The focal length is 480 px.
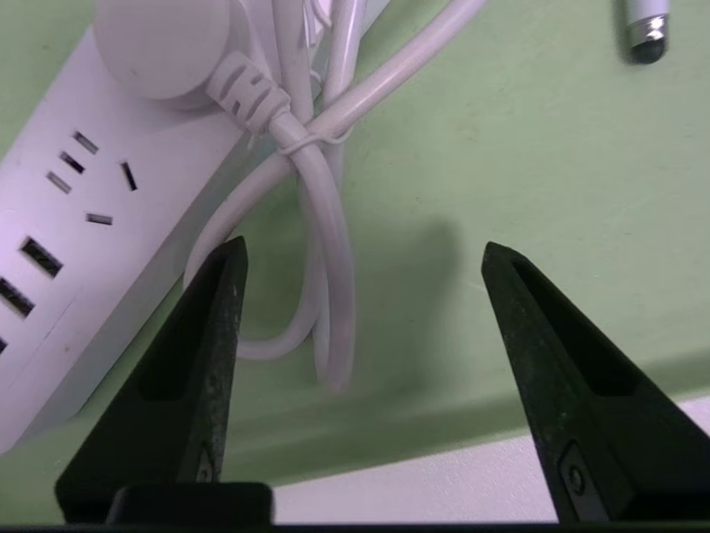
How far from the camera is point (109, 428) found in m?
0.071

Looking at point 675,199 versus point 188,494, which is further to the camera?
point 675,199

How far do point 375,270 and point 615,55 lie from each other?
0.092 metres

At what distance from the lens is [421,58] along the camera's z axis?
0.358 ft

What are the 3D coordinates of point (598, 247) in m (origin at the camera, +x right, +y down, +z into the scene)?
(0.073, -0.006, 0.147)

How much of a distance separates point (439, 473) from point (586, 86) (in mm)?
127

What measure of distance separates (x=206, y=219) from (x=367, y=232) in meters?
0.048

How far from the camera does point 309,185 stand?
0.354ft

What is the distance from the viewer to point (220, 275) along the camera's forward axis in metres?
0.109

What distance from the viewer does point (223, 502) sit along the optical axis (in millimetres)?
59

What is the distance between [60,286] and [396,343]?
98 mm

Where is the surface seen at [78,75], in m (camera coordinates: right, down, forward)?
(-0.069, -0.048, 0.114)

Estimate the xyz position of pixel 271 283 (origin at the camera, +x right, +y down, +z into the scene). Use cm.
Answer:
(-2.7, 0.6, 15.1)

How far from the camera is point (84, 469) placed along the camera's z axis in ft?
0.213

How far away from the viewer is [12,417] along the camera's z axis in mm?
127

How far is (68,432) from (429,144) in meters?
0.154

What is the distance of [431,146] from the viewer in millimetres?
144

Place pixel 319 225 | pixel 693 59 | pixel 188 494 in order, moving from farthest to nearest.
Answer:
pixel 693 59 > pixel 319 225 > pixel 188 494

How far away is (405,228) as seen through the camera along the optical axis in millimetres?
147

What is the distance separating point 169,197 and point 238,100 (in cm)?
3.2

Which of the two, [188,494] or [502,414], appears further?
[502,414]

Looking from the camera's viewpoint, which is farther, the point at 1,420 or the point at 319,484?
the point at 319,484

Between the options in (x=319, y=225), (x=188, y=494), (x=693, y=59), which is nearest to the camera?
(x=188, y=494)
